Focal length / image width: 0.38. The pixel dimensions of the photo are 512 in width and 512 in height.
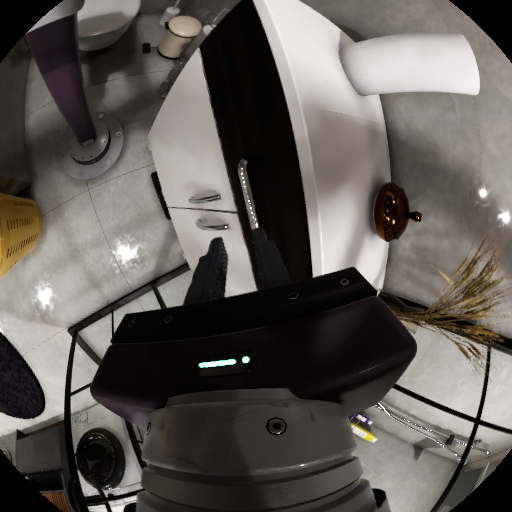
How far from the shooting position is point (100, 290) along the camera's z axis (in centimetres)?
80.8

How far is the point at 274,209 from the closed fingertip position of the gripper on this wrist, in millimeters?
118

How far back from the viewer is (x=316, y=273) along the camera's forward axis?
25.7cm

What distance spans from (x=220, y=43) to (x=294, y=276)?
42.0cm

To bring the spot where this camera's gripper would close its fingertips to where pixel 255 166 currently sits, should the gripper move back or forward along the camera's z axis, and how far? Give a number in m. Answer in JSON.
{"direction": "forward", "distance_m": 0.081}

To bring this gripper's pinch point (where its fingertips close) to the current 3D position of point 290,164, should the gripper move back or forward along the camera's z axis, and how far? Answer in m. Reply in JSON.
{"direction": "forward", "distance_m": 0.032}

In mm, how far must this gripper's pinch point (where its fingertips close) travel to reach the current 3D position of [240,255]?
251

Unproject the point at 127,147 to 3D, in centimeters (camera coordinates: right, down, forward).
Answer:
(-66.2, -55.9, 73.0)

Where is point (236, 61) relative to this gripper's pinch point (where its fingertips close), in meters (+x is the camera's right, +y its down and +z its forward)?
(-0.012, -0.271, -0.007)

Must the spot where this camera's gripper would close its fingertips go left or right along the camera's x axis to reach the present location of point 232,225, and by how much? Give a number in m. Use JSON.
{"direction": "left", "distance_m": 0.034}

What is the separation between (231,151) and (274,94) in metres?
0.133

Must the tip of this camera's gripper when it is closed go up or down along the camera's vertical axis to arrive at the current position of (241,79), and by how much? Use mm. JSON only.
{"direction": "up", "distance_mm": 240}

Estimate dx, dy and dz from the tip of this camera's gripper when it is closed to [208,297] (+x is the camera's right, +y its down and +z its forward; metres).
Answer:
(-0.009, 0.033, -0.087)

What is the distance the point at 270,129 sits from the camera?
21.0cm

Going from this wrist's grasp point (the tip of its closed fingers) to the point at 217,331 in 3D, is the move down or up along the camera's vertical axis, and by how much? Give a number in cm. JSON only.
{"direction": "down", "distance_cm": 3.7}

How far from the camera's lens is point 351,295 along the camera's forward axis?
61 mm

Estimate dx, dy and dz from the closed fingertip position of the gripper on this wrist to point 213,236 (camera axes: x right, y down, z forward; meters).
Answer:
(-0.100, -0.041, 0.330)

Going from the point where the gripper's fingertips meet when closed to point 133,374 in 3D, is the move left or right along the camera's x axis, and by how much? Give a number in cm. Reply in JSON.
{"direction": "left", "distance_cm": 2.4}

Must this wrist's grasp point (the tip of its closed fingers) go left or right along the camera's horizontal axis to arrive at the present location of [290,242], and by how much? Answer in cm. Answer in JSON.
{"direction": "right", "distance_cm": 6.7}

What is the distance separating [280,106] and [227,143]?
0.134 m
